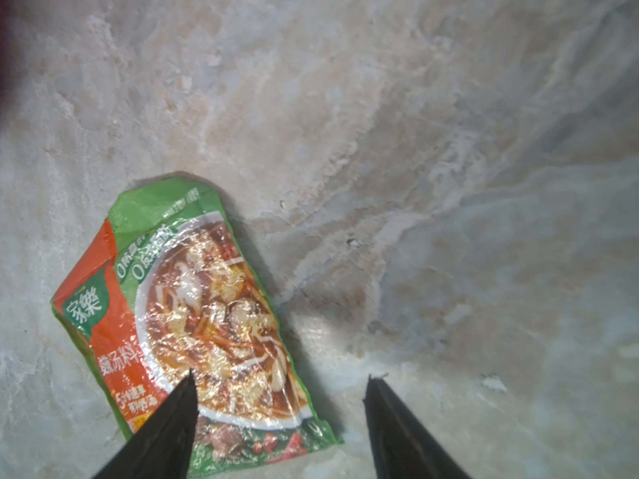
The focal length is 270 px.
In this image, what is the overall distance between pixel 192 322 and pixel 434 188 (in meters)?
0.11

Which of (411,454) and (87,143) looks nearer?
(411,454)

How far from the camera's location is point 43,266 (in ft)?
0.48

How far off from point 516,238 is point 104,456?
0.875 feet

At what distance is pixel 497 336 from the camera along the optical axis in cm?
11.3

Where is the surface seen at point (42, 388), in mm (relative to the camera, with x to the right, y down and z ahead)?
(-199, 101, 166)

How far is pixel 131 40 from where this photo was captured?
0.369 ft

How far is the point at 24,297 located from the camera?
0.503ft

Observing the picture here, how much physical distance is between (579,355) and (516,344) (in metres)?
0.02

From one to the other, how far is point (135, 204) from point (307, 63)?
94 millimetres

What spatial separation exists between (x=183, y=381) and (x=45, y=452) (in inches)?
8.88

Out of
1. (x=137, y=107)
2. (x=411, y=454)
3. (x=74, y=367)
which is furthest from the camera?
(x=74, y=367)

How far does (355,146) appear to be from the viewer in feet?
0.35

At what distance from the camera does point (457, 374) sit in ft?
0.39

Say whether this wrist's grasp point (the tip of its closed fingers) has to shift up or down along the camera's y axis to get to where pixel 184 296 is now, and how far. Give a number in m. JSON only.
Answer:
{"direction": "up", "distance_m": 0.027}

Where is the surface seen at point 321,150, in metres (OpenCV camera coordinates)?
(0.000, -0.034, 0.110)

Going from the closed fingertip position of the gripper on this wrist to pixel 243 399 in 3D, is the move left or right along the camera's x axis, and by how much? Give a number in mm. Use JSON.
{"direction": "left", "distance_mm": 20}

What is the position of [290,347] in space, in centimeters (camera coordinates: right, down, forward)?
(-1.5, 4.9, 12.8)

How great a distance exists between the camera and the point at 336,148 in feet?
0.36

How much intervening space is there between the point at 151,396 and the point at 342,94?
153 mm

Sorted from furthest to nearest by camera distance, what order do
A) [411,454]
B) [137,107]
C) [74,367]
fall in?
[74,367]
[137,107]
[411,454]

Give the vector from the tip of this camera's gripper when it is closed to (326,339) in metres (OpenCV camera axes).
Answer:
(0.017, -0.008, 0.031)

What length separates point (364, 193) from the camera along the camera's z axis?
0.362 ft

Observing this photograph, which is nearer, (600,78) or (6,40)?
(600,78)

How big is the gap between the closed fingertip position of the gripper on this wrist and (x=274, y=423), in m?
0.04

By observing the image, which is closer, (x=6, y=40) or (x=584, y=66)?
(x=584, y=66)

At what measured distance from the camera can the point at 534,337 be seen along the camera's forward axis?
0.365ft
